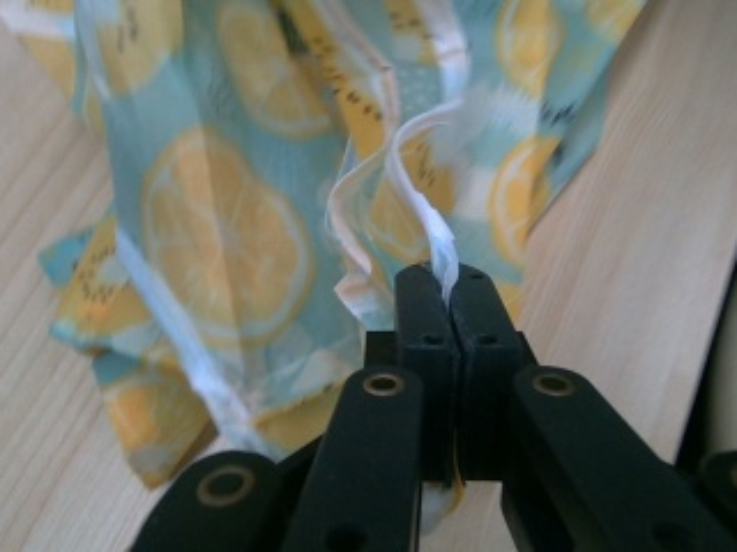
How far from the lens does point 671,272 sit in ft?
0.595

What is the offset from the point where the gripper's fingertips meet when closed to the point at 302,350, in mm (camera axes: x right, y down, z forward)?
(-32, 14, 30)

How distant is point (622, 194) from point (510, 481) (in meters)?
0.151

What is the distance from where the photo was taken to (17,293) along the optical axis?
0.183 meters

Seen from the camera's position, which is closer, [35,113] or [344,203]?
[344,203]

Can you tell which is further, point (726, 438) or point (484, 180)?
point (726, 438)

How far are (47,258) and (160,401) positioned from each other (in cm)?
6.6

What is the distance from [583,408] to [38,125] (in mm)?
222

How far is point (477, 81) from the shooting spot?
0.160 meters

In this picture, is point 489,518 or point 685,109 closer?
point 489,518

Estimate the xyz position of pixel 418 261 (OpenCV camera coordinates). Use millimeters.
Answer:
(11, -3, 110)

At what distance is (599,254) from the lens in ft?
0.602

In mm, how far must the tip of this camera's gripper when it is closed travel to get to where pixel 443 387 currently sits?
36

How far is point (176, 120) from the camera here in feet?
0.436

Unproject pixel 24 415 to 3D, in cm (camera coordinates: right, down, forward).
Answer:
(-11.6, 4.7, 17.2)

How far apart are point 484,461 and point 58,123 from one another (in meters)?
0.206

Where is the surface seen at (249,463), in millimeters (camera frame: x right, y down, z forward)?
(-14, 23, 61)

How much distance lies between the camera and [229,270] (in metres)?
0.139

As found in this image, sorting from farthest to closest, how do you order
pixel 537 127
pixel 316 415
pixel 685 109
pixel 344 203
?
1. pixel 685 109
2. pixel 537 127
3. pixel 316 415
4. pixel 344 203

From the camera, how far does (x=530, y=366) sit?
7.5 centimetres

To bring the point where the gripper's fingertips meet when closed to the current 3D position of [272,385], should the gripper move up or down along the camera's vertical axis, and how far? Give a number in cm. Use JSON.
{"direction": "down", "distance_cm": 2.2}

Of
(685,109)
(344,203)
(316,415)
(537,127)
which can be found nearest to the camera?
(344,203)

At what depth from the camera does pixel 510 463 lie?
0.076 meters

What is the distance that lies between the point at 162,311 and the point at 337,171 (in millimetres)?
67

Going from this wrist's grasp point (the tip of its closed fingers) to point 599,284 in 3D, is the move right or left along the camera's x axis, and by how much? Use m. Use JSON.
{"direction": "right", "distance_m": 0.071}

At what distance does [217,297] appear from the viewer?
0.456 ft
